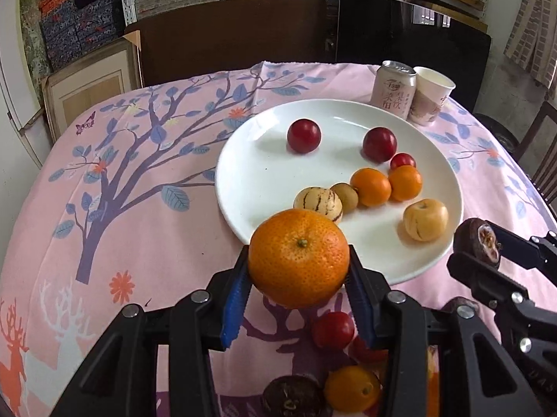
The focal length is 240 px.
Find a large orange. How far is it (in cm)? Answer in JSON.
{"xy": [299, 256], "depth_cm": 9.0}
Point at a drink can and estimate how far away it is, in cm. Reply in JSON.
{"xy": [394, 83], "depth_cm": 29.4}
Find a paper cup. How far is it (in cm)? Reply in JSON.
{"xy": [435, 86], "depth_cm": 28.7}
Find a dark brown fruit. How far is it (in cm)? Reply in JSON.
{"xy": [293, 390], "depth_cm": 11.4}
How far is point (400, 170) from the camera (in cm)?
22.1
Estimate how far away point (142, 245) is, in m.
0.195
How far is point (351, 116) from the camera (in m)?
0.316
